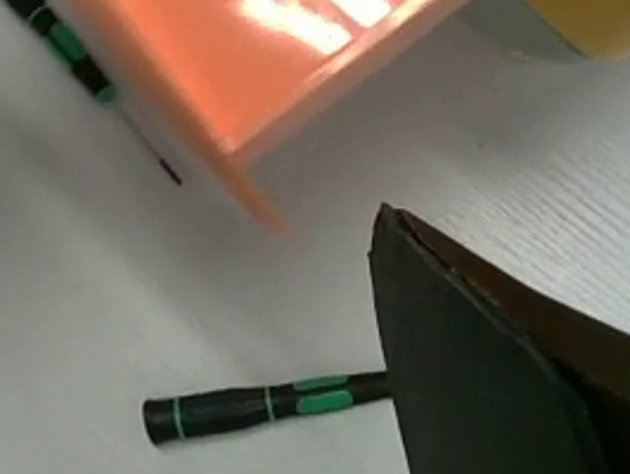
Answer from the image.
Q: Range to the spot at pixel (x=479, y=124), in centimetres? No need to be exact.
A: 38 centimetres.
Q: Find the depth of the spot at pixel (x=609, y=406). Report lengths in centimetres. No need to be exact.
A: The depth is 8 centimetres.
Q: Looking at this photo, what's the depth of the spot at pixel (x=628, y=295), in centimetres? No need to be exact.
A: The depth is 36 centimetres.
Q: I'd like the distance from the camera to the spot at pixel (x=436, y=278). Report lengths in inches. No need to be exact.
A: About 5 inches.
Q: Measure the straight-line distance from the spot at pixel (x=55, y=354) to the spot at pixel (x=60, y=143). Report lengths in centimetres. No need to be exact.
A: I get 9 centimetres.
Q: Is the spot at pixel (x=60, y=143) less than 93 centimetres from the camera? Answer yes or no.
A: Yes
